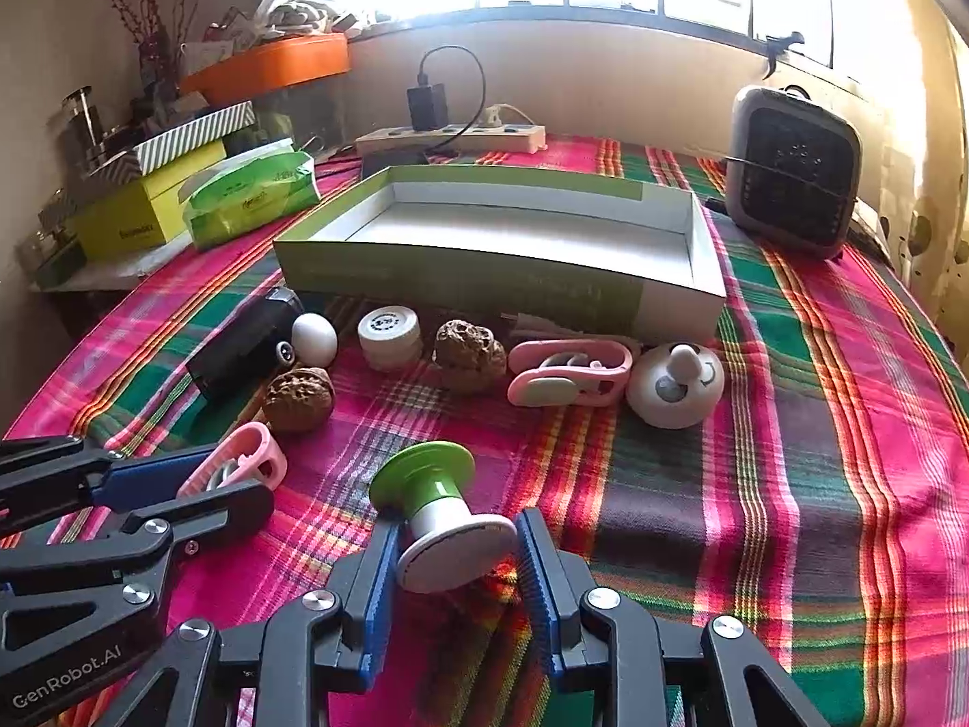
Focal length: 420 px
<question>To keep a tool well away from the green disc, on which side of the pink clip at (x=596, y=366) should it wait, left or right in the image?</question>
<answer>Right.</answer>
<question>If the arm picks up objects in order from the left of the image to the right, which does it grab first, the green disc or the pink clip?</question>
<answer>The green disc.</answer>
